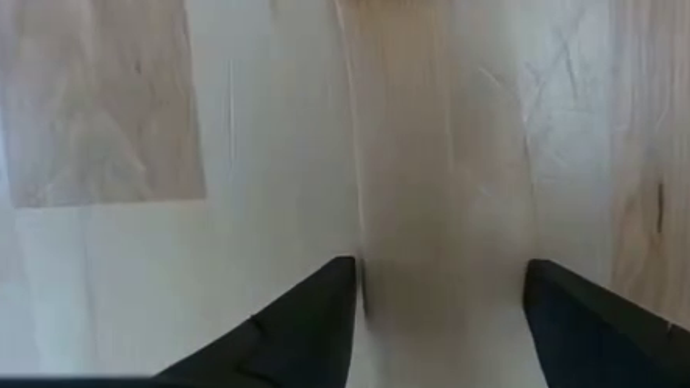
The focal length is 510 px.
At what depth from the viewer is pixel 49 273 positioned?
116 mm

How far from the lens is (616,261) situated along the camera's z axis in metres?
0.094

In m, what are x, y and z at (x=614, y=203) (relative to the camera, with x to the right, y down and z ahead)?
(0.051, 0.002, 0.092)

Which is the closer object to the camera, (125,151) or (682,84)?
(682,84)

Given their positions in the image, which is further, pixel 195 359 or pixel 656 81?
pixel 656 81

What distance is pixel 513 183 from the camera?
9.5 centimetres

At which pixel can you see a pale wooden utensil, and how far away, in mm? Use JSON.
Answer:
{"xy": [427, 190], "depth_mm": 98}

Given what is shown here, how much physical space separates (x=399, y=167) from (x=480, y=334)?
3.8 cm

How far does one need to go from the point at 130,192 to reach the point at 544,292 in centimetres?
8.5

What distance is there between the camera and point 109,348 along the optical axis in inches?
4.59

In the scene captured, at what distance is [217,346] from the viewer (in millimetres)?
70

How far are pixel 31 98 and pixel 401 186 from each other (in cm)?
7.7

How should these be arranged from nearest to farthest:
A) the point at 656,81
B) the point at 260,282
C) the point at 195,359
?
the point at 195,359
the point at 656,81
the point at 260,282

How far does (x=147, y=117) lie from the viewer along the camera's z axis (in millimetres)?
106

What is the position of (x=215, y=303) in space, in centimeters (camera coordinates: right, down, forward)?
(-2.7, 2.3, 11.0)

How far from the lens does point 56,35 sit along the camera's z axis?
4.20 inches

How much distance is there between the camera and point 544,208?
0.310ft

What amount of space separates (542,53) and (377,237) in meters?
0.047
